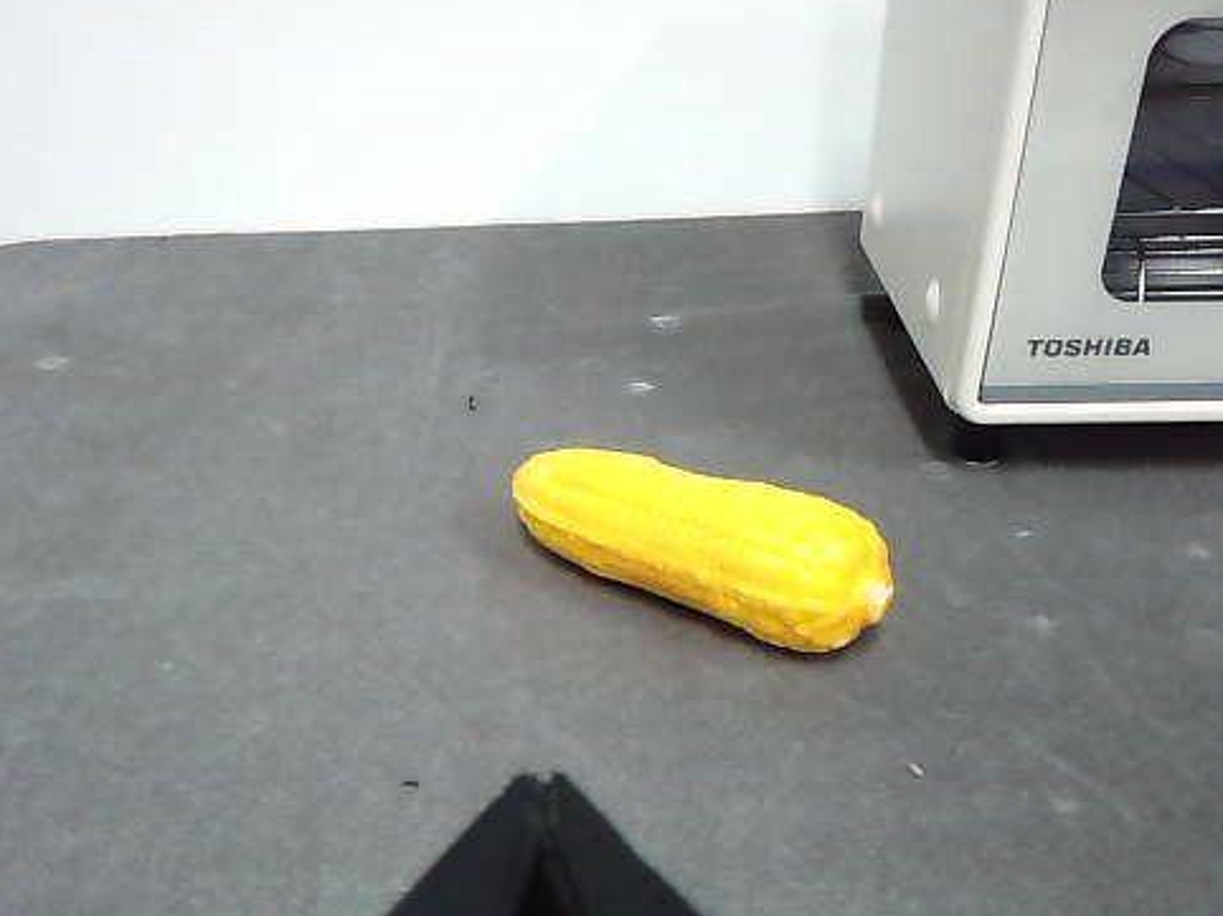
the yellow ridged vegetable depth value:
13.6 inches
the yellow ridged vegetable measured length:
5.1 inches
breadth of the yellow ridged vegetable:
1.6 inches
